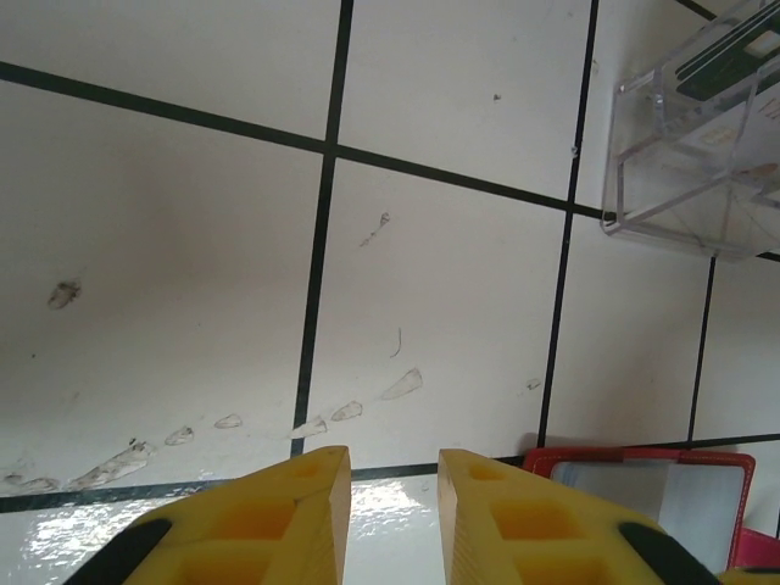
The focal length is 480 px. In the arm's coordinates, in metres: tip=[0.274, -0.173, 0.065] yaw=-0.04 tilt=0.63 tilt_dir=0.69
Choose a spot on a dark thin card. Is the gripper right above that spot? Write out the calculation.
Dark thin card: at (725, 60)
Where the gripper would land: (301, 399)
Offset right in the image ≈ 0.150 m
Offset up in the image ≈ 0.116 m
Image right, in the arm's axes = (cos(yaw), sin(yaw)) = (cos(-0.04), sin(-0.04)) = (0.999, -0.040)
Image up, in the arm's axes = (-sin(yaw), cos(yaw)) = (0.040, 0.999)
Move = offset right * image right + offset up * image up = 0.150 * (0.999, -0.040) + 0.116 * (0.040, 0.999) = (0.154, 0.110) m
Goal = tip + move = (0.274, -0.173) + (0.154, 0.110) = (0.428, -0.063) m
Length of the move = sqrt(0.154^2 + 0.110^2) = 0.189 m
Lined up (within 0.02 m)? 0.189 >= 0.02, so no
